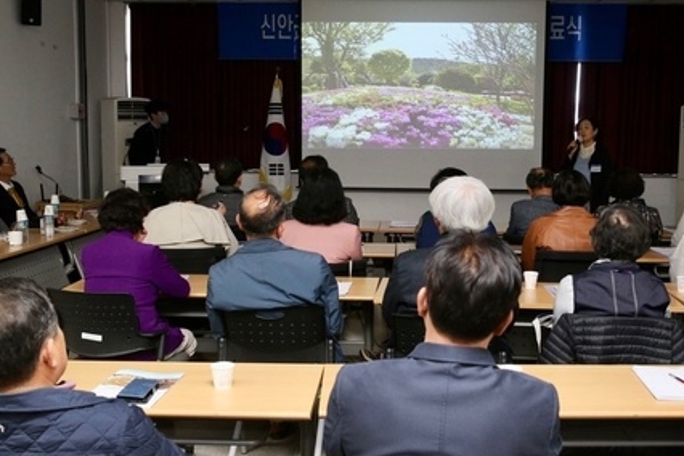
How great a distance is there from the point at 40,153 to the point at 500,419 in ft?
24.5

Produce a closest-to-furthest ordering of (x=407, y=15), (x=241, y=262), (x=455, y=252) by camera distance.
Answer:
1. (x=455, y=252)
2. (x=241, y=262)
3. (x=407, y=15)

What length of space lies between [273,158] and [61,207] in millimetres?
2915

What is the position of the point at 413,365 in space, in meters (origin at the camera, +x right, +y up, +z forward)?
(0.15, -0.28, 1.63)

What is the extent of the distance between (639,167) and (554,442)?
8.75 metres

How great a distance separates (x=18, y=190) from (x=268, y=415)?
551 cm

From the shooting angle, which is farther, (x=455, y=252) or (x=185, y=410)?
(x=185, y=410)

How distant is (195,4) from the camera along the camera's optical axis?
9.80 metres

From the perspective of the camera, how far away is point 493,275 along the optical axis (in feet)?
5.50

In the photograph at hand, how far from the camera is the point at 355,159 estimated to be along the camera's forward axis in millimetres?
9606

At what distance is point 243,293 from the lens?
3.28m

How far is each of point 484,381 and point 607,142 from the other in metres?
8.74

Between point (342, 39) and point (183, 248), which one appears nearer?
point (183, 248)

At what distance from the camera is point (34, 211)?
7.39 m

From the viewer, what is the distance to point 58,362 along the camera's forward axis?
1806mm

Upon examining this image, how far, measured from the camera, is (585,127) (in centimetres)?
823

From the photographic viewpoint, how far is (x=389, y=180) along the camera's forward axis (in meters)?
9.62

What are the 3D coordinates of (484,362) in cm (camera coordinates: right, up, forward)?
(30, -28, 164)

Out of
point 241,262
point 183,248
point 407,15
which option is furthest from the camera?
point 407,15

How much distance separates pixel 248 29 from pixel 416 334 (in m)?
7.25

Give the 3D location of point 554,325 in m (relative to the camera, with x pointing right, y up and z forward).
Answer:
(0.76, -0.35, 2.82)

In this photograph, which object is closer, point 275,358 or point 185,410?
point 185,410

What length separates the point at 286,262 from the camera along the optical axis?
10.8ft
